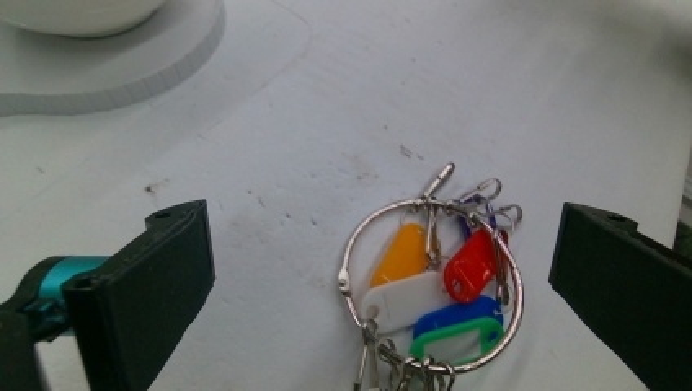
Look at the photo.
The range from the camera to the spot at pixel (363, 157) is 213 millimetres.
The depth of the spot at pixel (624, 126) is 255 millimetres.
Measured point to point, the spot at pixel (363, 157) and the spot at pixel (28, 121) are 189 millimetres apart.
